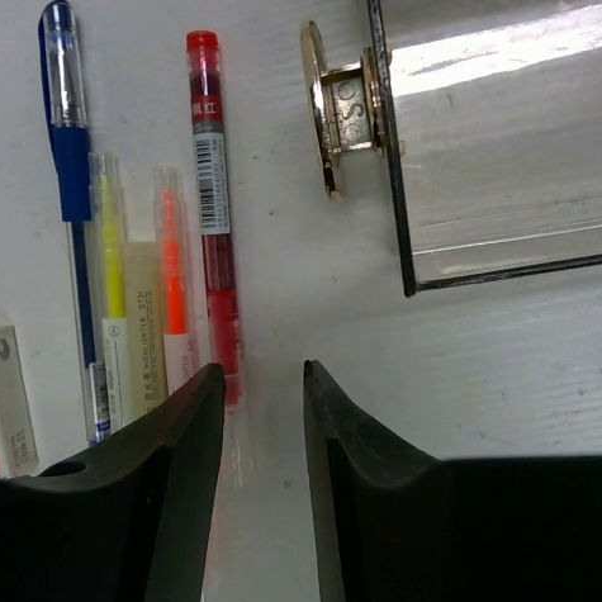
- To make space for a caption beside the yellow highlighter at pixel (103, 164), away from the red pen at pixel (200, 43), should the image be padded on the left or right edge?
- Left.
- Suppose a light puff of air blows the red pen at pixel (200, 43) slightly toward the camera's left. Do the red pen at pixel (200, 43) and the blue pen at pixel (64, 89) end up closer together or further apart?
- Closer together.
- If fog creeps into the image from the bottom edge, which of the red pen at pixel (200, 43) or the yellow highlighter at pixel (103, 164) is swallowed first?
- The yellow highlighter.
